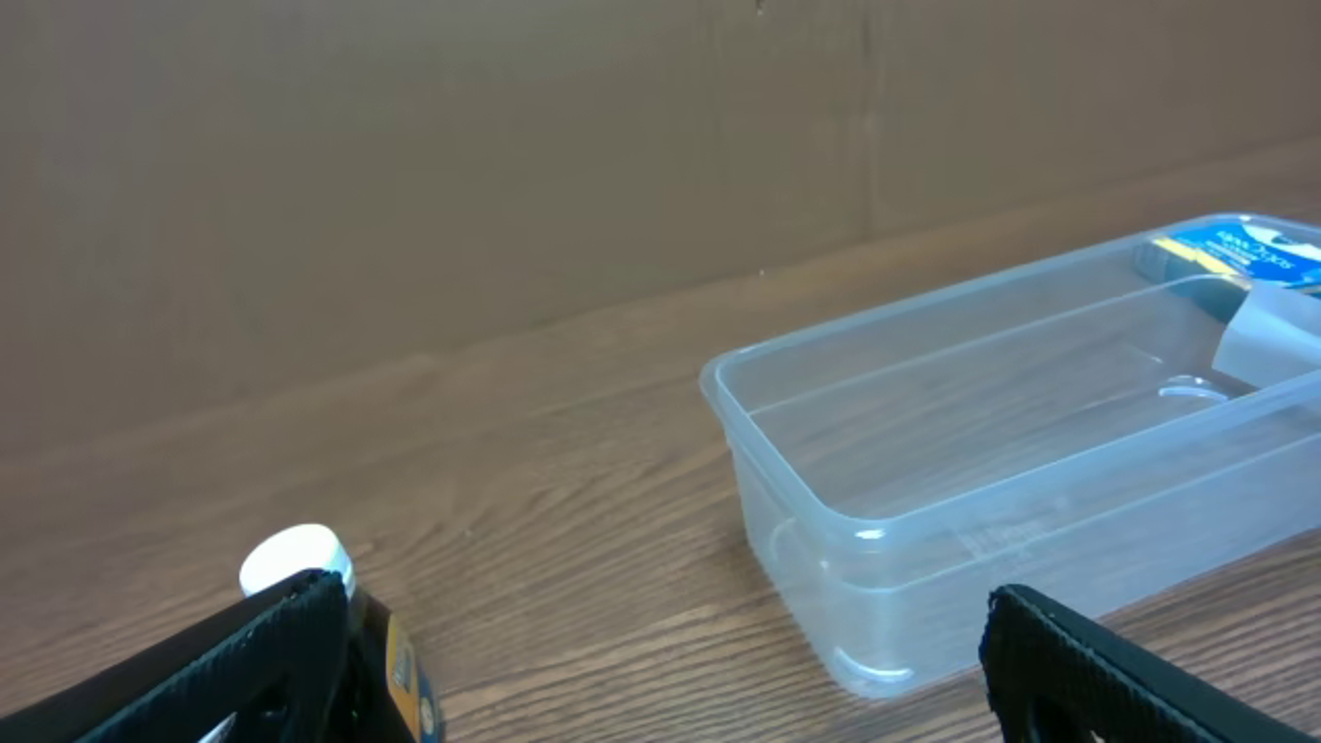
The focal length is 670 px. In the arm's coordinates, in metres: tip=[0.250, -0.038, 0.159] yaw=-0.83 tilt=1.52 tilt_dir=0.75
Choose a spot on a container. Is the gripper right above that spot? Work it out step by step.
Container: pixel (993, 434)
Where the gripper would land: below the image
Error right in the image ~ 0.163 m
Error up in the image ~ 0.240 m
Image right, in the arm's axes = (cos(yaw), sin(yaw)) = (cos(-0.83), sin(-0.83)) = (0.675, -0.738)
Image up, in the arm's axes = (-sin(yaw), cos(yaw)) = (0.738, 0.675)
Move = error right * image right + error up * image up = 0.163 * (0.675, -0.738) + 0.240 * (0.738, 0.675) = (0.287, 0.042) m
Target = tip + move = (0.250, -0.038) + (0.287, 0.042) = (0.537, 0.004) m
Length of the move = sqrt(0.287**2 + 0.042**2) = 0.290 m
Lined up (within 0.02 m)? 0.290 >= 0.02, so no
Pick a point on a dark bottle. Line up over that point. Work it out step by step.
Dark bottle: pixel (382, 711)
Where the gripper would land: below the image
Error right in the image ~ -0.112 m
Error up in the image ~ 0.074 m
Image right, in the arm's axes = (cos(yaw), sin(yaw)) = (cos(-0.83), sin(-0.83)) = (0.675, -0.738)
Image up, in the arm's axes = (-sin(yaw), cos(yaw)) = (0.738, 0.675)
Move = error right * image right + error up * image up = -0.112 * (0.675, -0.738) + 0.074 * (0.738, 0.675) = (-0.021, 0.133) m
Target = tip + move = (0.250, -0.038) + (-0.021, 0.133) = (0.229, 0.095) m
Length of the move = sqrt((-0.021)**2 + 0.133**2) = 0.135 m
Lined up before moving (within 0.02 m)? 0.135 >= 0.02, so no
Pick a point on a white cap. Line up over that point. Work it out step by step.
White cap: pixel (304, 547)
Where the gripper would land: below the image
Error right in the image ~ -0.122 m
Error up in the image ~ 0.090 m
Image right, in the arm's axes = (cos(yaw), sin(yaw)) = (cos(-0.83), sin(-0.83)) = (0.675, -0.738)
Image up, in the arm's axes = (-sin(yaw), cos(yaw)) = (0.738, 0.675)
Move = error right * image right + error up * image up = -0.122 * (0.675, -0.738) + 0.090 * (0.738, 0.675) = (-0.016, 0.151) m
Target = tip + move = (0.250, -0.038) + (-0.016, 0.151) = (0.234, 0.113) m
Length of the move = sqrt((-0.016)**2 + 0.151**2) = 0.152 m
Lined up before moving (within 0.02 m)? 0.152 >= 0.02, so no
